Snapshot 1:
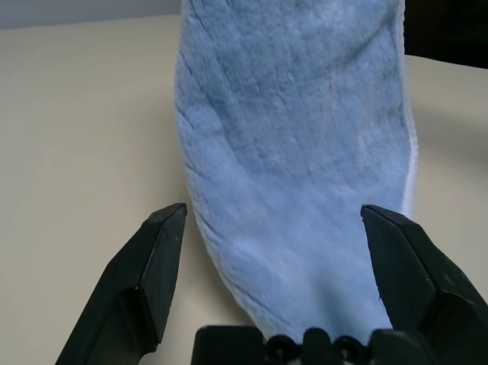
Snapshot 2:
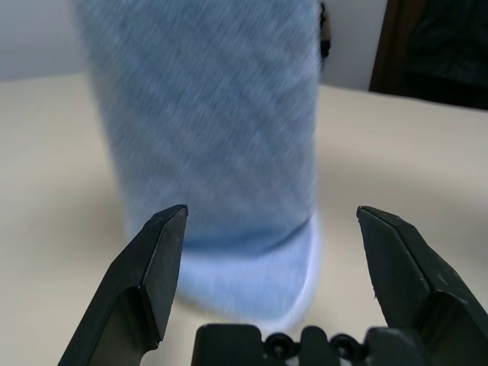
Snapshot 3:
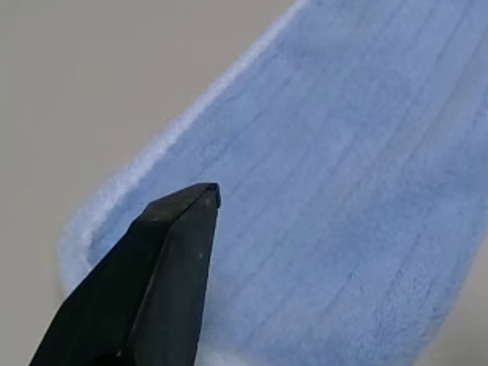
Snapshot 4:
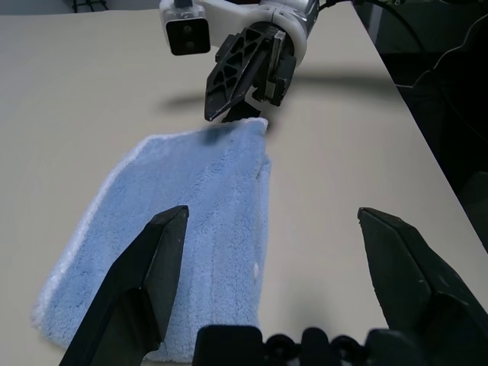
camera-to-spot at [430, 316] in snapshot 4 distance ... 2.9 inches
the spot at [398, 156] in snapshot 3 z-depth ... 7.6 inches
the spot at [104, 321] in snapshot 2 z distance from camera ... 2.4 inches
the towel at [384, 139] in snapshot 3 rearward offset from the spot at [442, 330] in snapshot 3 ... 1.5 inches
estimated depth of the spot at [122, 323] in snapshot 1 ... 2.9 inches
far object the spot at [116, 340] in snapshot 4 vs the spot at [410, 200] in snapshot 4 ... the spot at [410, 200] in snapshot 4
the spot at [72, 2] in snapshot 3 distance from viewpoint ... 10.4 inches
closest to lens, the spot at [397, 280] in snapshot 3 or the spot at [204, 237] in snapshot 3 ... the spot at [204, 237] in snapshot 3
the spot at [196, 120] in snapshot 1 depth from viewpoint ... 5.3 inches
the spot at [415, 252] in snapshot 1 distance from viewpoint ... 3.3 inches
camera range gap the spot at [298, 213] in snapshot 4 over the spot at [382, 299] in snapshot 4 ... 4.5 inches
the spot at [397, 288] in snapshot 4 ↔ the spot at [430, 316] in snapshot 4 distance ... 0.6 inches
